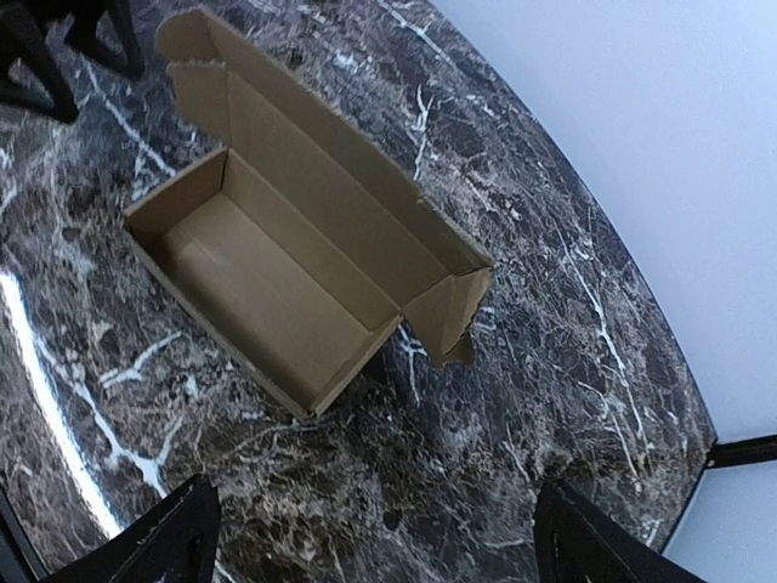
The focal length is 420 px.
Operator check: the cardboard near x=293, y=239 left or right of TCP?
left
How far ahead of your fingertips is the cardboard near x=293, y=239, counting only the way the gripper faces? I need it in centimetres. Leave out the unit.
23.2
